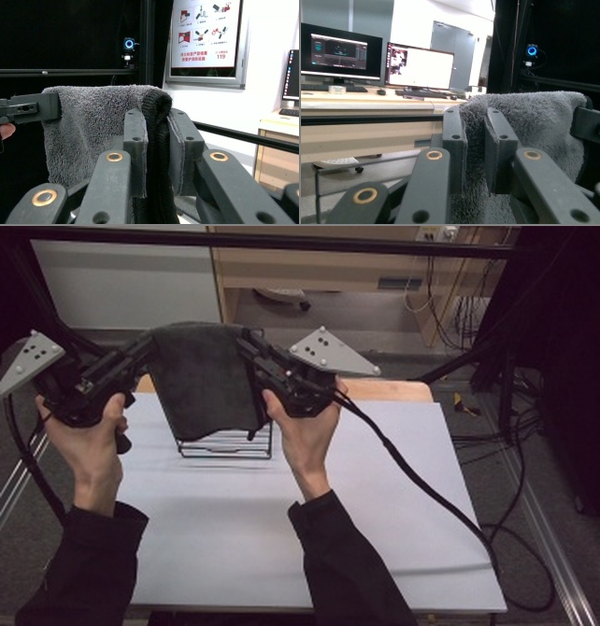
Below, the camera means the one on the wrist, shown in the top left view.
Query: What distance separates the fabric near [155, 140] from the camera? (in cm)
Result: 10 cm.
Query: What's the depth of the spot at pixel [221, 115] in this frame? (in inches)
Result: 56 in.
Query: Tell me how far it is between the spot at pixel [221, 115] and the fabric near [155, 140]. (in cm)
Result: 142 cm.
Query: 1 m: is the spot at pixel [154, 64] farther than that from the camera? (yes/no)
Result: Yes.
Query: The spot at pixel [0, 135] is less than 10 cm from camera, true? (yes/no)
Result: No.
